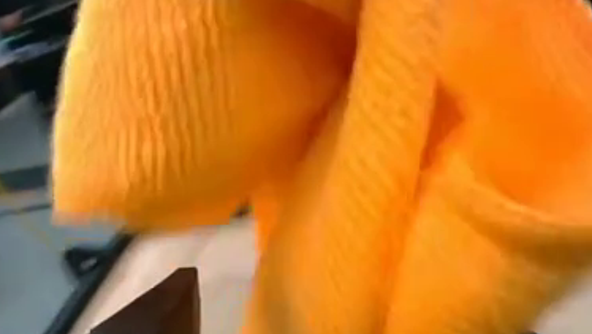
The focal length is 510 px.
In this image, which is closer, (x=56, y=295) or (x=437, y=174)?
(x=437, y=174)

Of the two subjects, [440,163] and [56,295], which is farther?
[56,295]

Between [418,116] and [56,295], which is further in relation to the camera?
[56,295]

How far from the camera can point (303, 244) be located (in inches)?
2.87

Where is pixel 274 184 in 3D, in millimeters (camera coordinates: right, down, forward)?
(-3, 3, 77)

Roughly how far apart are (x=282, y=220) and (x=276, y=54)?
0.03 metres

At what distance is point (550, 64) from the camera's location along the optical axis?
6.6cm

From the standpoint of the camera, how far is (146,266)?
26.07 inches

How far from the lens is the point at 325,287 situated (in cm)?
7.0

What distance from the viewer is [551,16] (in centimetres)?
6.7

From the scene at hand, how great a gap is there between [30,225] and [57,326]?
291.4cm

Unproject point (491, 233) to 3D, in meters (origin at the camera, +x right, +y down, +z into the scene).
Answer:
(0.023, 0.008, 0.063)

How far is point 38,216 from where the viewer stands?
323.4 centimetres

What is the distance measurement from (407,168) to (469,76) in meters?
0.01

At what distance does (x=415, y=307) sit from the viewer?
6.8 centimetres

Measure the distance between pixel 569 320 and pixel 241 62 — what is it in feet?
1.40

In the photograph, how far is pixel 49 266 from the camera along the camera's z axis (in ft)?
8.49

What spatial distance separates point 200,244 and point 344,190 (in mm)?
624

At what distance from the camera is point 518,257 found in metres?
0.06

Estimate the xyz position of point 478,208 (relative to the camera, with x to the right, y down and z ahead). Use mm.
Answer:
(22, 5, 64)
